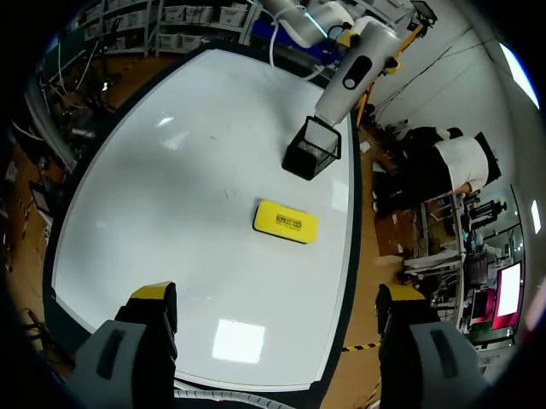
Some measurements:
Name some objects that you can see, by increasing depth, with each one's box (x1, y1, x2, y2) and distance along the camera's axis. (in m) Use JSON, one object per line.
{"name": "yellow whiteboard eraser", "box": [253, 200, 318, 244], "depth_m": 0.293}
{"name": "black mesh pen holder", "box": [282, 117, 341, 181], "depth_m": 0.355}

